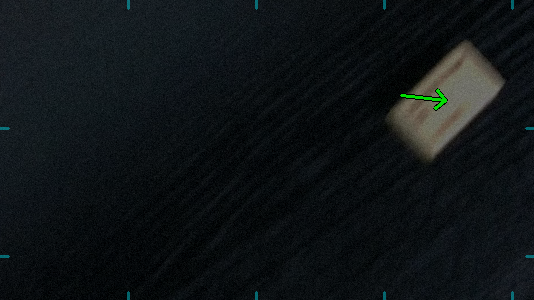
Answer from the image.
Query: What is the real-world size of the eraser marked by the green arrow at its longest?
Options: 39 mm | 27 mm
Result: 39 mm
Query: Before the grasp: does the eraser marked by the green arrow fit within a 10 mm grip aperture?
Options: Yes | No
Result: No
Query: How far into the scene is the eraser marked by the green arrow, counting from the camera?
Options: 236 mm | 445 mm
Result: 236 mm
